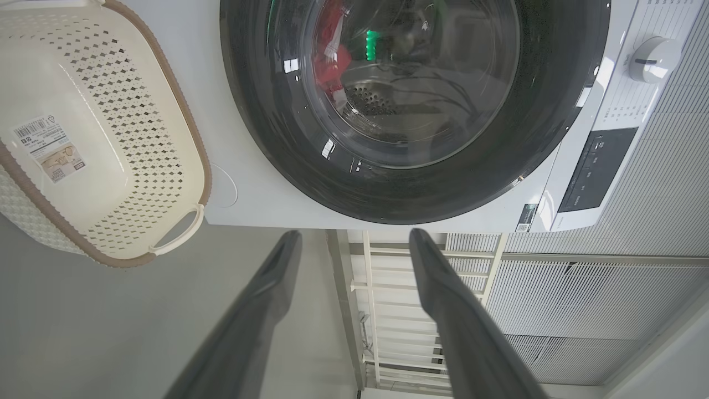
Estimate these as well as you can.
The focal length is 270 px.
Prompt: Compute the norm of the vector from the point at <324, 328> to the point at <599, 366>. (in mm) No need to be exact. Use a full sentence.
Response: Taking depth into account, the point at <324, 328> and the point at <599, 366> are 2858 millimetres apart.

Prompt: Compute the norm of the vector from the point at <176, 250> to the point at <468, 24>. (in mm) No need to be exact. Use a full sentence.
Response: Taking depth into account, the point at <176, 250> and the point at <468, 24> are 687 millimetres apart.

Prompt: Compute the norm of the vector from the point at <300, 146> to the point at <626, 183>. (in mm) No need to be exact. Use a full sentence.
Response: Taking depth into account, the point at <300, 146> and the point at <626, 183> are 1832 millimetres apart.

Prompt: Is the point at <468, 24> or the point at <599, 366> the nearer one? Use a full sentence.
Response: In the depth comparison of the point at <468, 24> and the point at <599, 366>, the closer one is the point at <468, 24>.

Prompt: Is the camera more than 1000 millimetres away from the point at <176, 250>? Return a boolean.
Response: false

